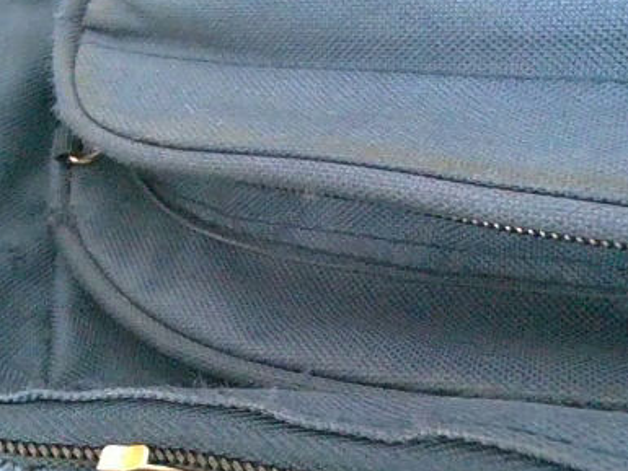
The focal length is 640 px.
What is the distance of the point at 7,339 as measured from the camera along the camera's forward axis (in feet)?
0.35

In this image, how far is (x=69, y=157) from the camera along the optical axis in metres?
0.13

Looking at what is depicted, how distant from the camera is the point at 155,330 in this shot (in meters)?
0.11

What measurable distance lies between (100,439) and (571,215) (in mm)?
67

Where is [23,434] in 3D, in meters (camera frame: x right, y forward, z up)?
(-0.035, 0.076, -0.024)

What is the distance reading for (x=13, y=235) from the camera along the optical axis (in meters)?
0.12

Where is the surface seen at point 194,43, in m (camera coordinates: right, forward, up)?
(-0.022, 0.122, 0.036)

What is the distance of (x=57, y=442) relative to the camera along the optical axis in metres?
0.07

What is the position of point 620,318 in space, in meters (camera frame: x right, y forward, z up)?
(0.048, 0.099, -0.013)

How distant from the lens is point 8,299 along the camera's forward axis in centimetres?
11.2

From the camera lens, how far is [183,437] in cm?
7.0

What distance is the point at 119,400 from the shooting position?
7.5 centimetres

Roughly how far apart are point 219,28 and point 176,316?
0.05 m

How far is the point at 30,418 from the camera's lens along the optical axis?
7.7cm
